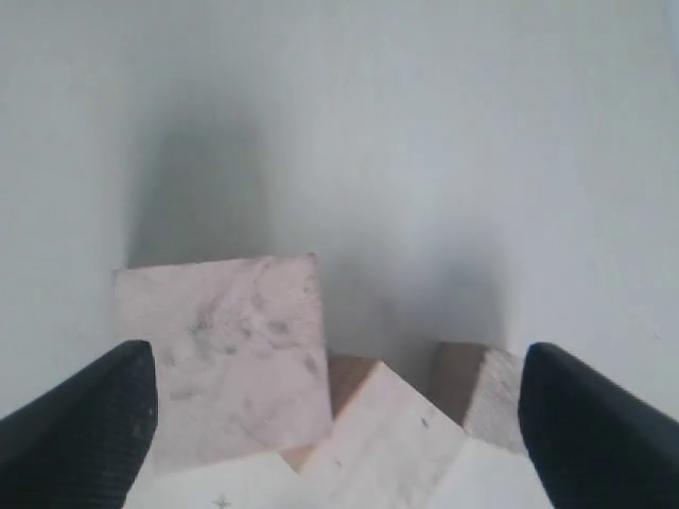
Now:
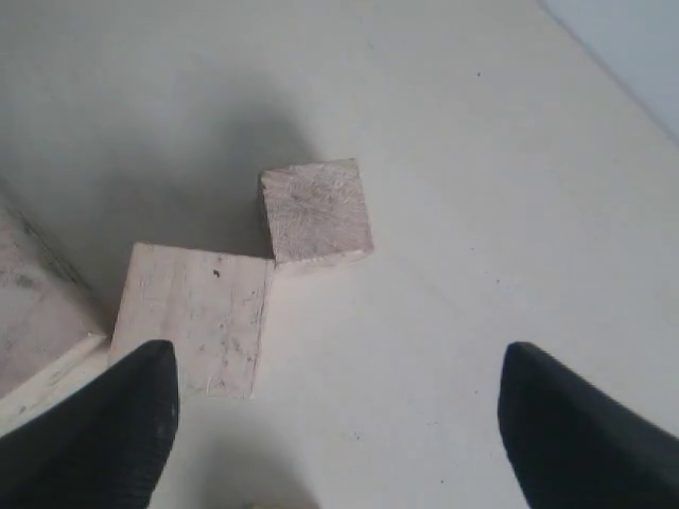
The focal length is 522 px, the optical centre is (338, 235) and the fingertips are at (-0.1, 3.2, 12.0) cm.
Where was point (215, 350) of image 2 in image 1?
[391, 490]
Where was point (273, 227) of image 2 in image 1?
[474, 400]
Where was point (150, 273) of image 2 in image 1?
[377, 392]
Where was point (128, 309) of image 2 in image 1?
[349, 415]
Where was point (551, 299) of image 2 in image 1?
out of view
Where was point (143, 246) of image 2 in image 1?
[384, 367]
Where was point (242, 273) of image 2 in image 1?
[442, 433]
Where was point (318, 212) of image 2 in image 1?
[513, 406]
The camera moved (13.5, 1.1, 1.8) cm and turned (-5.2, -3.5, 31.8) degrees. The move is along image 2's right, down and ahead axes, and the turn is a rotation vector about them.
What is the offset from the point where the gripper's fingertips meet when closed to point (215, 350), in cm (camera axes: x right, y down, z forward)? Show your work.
Same point in image 1: (391, 490)
Lens distortion: small
Without the rotation = (391, 490) rotated by (5.2, 3.5, -31.8) degrees = (531, 367)
Shift in x = 531 - 215 = 316 px
Pixels from centre = 531 - 338 = 193 px
Depth = (focal length * move right - pixels from centre * move ahead) / shift = (522 * 13.5 - 193 * 1.8) / 316 = (7047 - 347.4) / 316 = 6699.6 / 316 = 21.2 cm
Right of the camera = (x - centre x) * depth / focal length = (215 - 338) * 21.2 / 522 = -5.0 cm
Down from the camera = (y - centre y) * depth / focal length = (350 - 235) * 21.2 / 522 = 4.7 cm
Offset = (right, down, depth) - fingertips = (-5.0, 4.7, 21.2) - (-0.1, 3.2, 12.0) = (-4.9, 1.5, 9.2) cm
Between the fingers? no
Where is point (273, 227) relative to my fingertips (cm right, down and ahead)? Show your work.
Same point in image 1: (474, 400)
Lens distortion: small
Without the rotation = (474, 400) rotated by (5.2, 3.5, -31.8) degrees = (559, 250)
Shift in x = 559 - 273 = 286 px
Pixels from centre = 559 - 338 = 221 px
Depth = (focal length * move right - pixels from centre * move ahead) / shift = (522 * 13.5 - 221 * 1.8) / 286 = (7047 - 397.8) / 286 = 6649.2 / 286 = 23.2 cm
Right of the camera = (x - centre x) * depth / focal length = (273 - 338) * 23.2 / 522 = -2.9 cm
Down from the camera = (y - centre y) * depth / focal length = (227 - 235) * 23.2 / 522 = -0.4 cm
Offset = (right, down, depth) - fingertips = (-2.9, -0.4, 23.2) - (-0.1, 3.2, 12.0) = (-2.8, -3.6, 11.2) cm
Between the fingers? no
